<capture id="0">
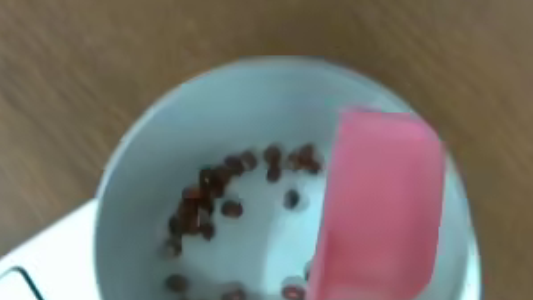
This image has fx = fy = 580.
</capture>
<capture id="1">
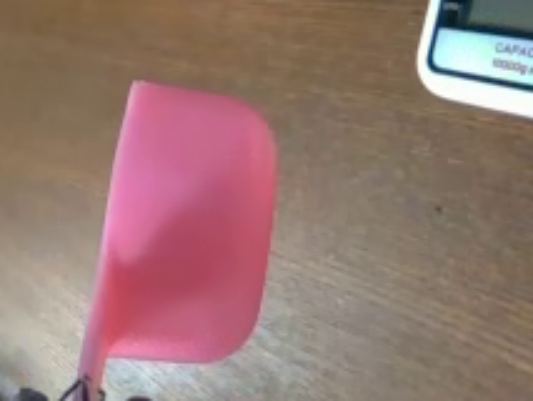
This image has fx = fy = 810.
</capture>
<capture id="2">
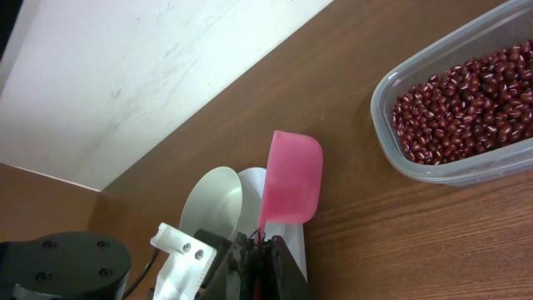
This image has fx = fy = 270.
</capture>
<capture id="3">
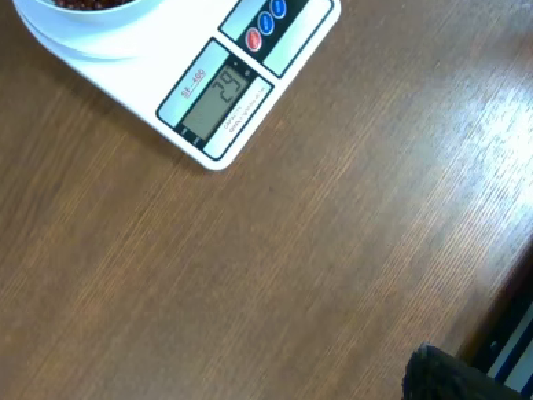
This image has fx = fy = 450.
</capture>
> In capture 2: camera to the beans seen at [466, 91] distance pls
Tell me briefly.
0.215 m or so.
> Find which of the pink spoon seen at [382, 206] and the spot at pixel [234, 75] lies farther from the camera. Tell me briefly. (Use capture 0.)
It's the spot at pixel [234, 75].
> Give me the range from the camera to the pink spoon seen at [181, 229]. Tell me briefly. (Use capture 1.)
0.113 m, roughly.
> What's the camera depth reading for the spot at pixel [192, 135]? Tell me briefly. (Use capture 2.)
It's about 0.666 m away.
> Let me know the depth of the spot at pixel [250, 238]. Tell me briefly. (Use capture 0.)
Roughly 0.225 m from the viewpoint.
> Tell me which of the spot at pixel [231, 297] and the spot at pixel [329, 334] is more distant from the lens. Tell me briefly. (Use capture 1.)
The spot at pixel [329, 334], by depth.
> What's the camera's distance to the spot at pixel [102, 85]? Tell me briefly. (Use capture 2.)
Looks like 0.639 m.
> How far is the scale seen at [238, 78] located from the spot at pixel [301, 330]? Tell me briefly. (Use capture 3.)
Somewhere around 0.185 m.
